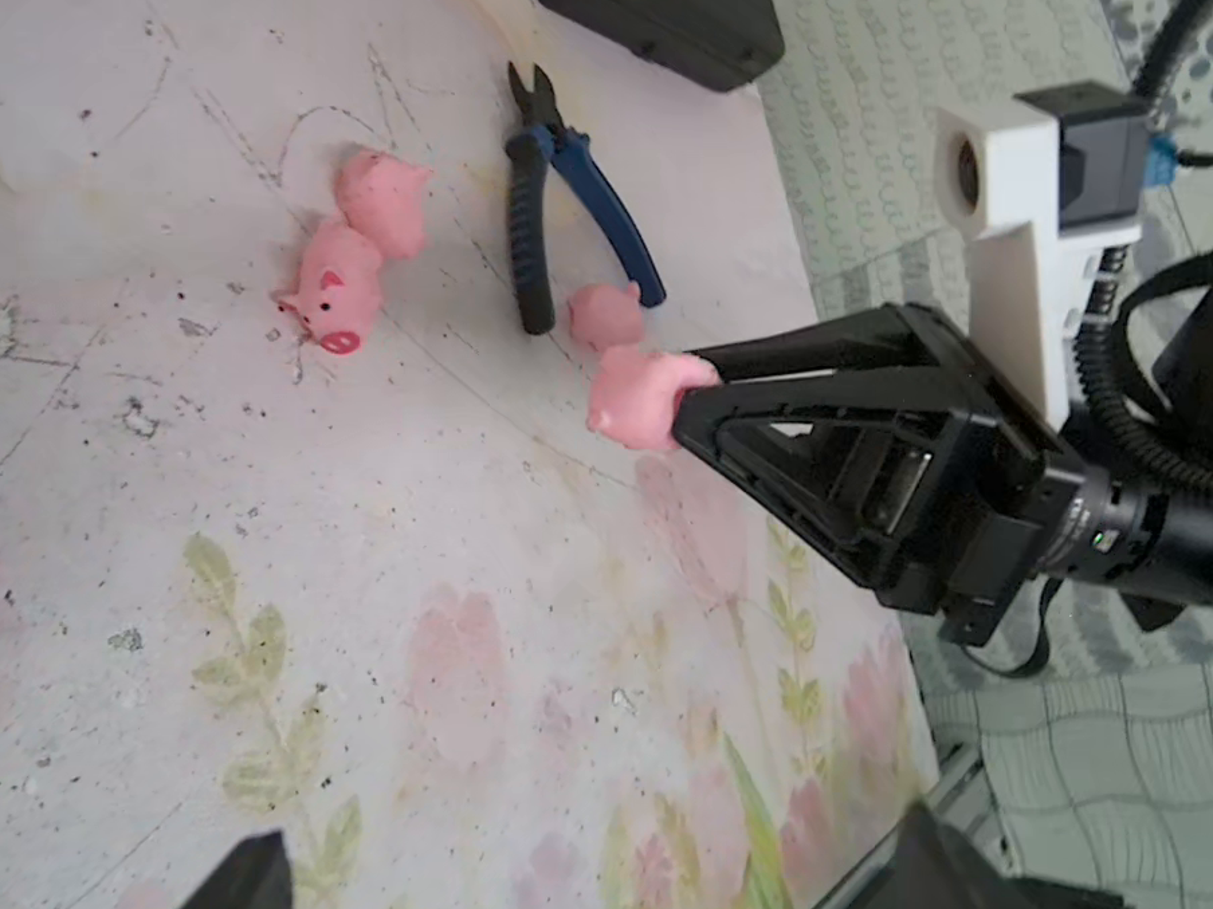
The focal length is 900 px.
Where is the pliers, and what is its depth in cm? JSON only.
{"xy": [550, 141], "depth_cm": 48.5}
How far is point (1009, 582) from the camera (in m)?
0.26
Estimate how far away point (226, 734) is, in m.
0.28
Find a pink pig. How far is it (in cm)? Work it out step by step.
Position in the image: (639, 386)
Opposite edges: (645, 449), (662, 351)
Span in the image = sqrt((662 - 645)^2 + (449 - 351)^2) = 99 px
Actual span ≈ 2.8 cm
Depth = focal length * actual span / span in the image = 900 * 2.8 / 99 = 25.5 cm
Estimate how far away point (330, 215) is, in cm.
37.9
